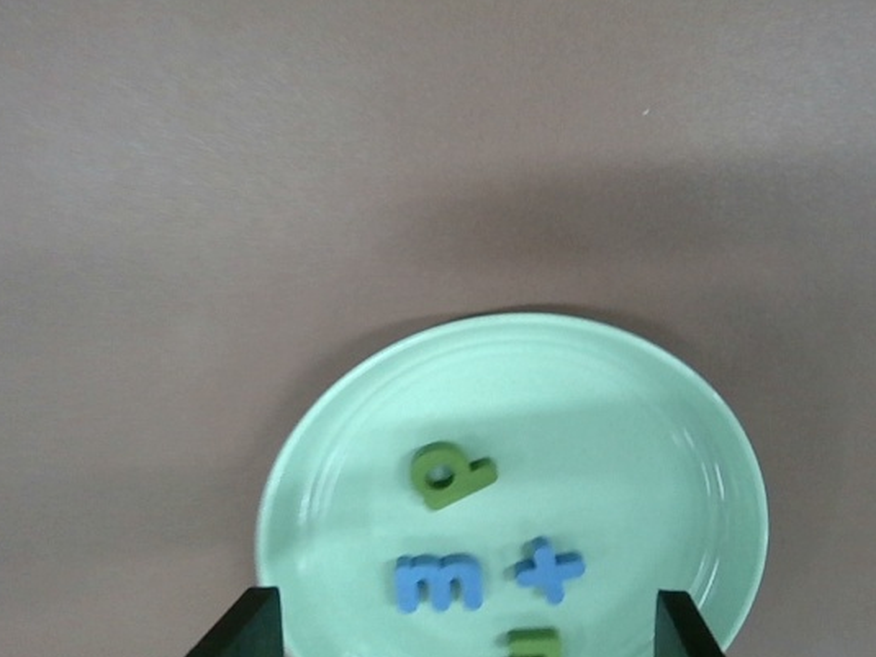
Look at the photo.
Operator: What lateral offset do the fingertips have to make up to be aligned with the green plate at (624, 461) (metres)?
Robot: Maybe 0.059 m to the right.
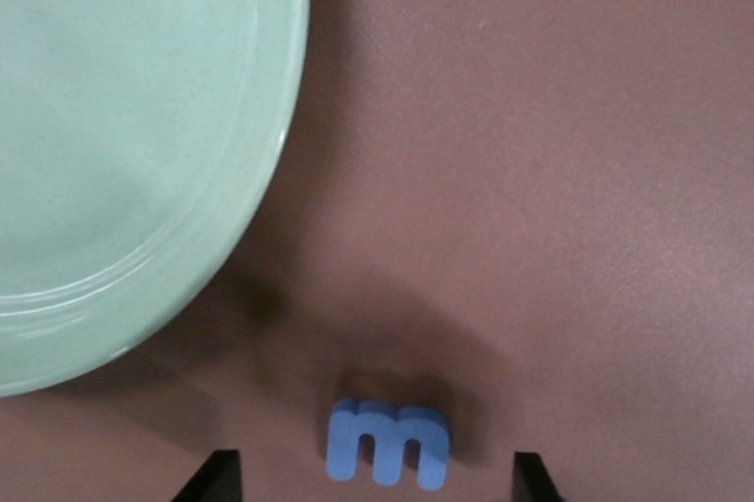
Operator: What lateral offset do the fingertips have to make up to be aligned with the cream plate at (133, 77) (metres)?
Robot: Maybe 0.060 m to the left.
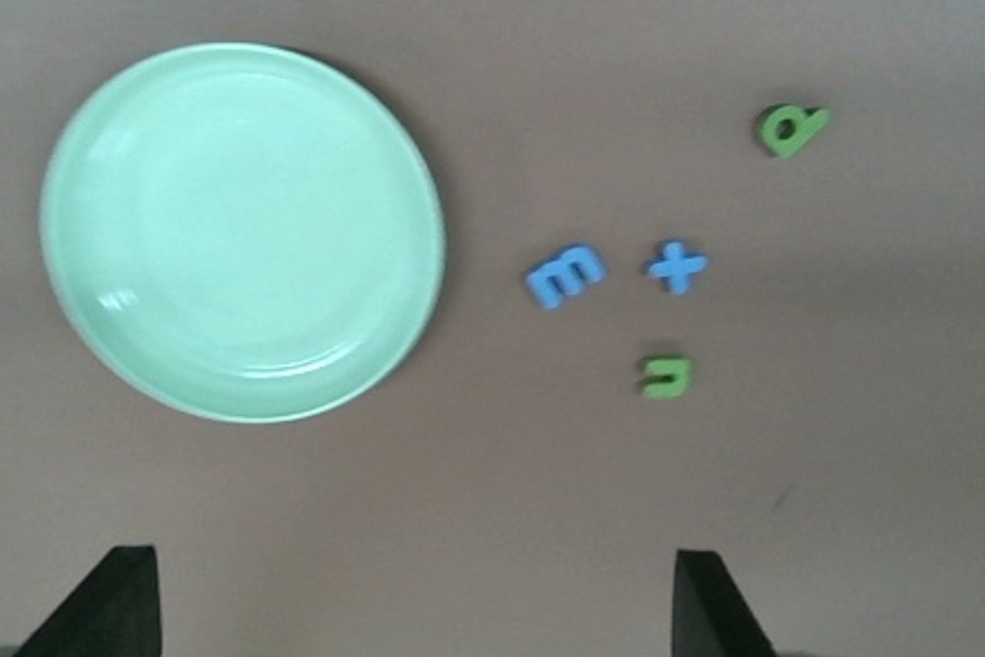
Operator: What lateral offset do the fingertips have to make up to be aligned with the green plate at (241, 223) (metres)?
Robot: Maybe 0.111 m to the left.
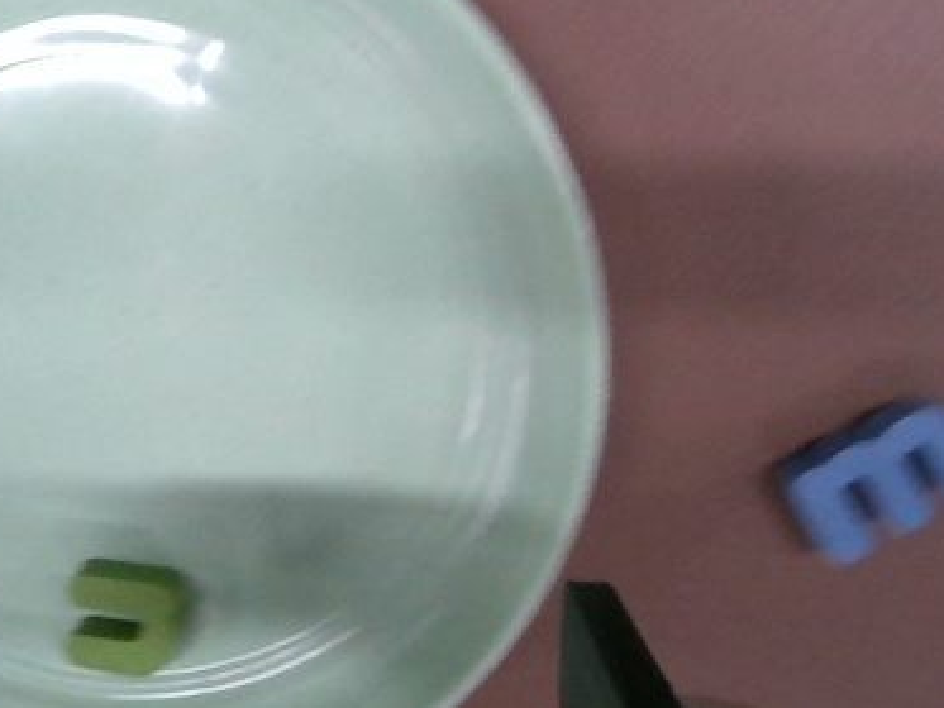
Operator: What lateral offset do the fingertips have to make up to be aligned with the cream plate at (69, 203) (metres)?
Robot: Maybe 0.045 m to the left.
